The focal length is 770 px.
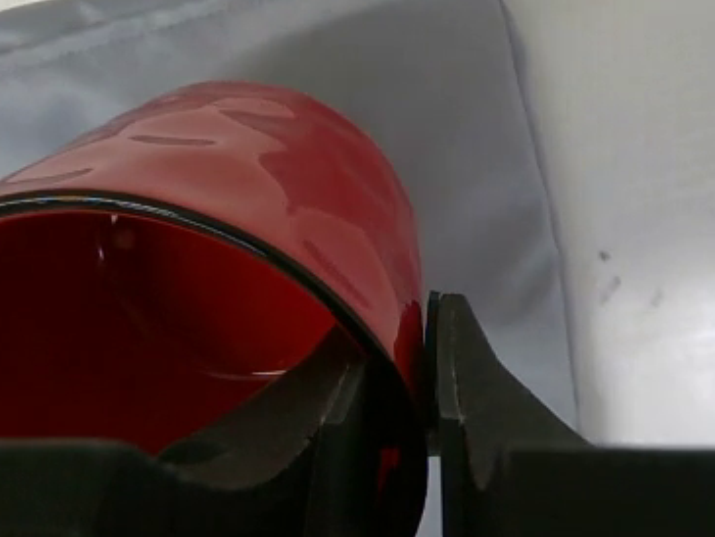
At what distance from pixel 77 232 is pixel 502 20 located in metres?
0.122

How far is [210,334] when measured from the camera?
0.199m

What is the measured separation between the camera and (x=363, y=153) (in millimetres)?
188

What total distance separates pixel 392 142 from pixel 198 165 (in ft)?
0.335

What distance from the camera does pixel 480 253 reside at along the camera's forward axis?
0.230 meters

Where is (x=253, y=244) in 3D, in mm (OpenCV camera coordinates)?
(-15, -4, 112)

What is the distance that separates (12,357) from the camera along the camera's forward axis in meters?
0.163

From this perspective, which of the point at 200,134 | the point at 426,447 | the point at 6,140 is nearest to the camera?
the point at 426,447

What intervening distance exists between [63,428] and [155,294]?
38 millimetres

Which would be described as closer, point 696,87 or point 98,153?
point 98,153

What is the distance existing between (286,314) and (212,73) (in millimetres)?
81

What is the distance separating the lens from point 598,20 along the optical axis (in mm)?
203

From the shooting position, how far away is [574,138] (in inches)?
8.48

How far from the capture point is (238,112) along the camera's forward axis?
166mm

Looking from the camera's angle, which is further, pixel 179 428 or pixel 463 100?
pixel 463 100

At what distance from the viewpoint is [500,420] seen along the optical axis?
8.5cm

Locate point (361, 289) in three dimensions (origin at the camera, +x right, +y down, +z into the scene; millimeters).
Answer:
(1, 3, 123)
